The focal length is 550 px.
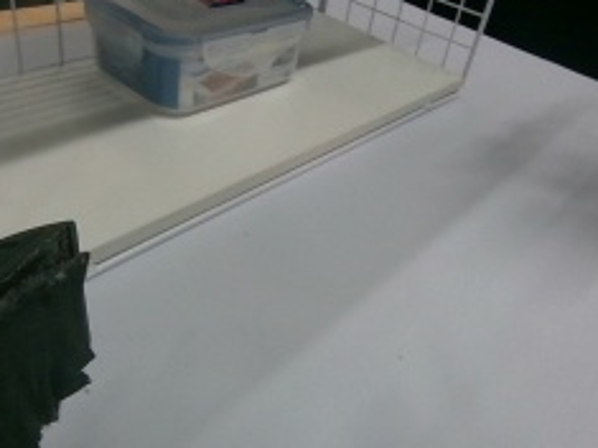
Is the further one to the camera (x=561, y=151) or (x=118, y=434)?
(x=561, y=151)

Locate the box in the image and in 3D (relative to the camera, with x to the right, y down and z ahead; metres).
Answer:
[197,36], at (-0.053, -0.098, 0.291)

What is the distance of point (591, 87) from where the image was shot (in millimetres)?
523

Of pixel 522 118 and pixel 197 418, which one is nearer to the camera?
pixel 197 418

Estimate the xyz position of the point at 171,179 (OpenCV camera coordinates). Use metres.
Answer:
(-0.063, -0.022, 0.275)

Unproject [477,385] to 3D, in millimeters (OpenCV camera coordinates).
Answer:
(72, 66, 223)

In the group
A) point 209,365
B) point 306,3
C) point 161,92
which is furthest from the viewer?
point 306,3

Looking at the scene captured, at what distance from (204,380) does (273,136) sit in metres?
0.16

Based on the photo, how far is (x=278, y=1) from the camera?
0.35m

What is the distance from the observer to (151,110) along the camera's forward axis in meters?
0.32

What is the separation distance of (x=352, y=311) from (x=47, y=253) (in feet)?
0.59

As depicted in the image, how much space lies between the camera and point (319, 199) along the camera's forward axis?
1.007 ft

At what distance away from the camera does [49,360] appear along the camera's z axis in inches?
3.01

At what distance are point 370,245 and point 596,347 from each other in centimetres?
11.5

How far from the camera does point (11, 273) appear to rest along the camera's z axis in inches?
2.78

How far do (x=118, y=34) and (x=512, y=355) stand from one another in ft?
0.85

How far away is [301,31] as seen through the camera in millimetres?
352

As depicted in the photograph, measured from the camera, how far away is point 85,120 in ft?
0.99
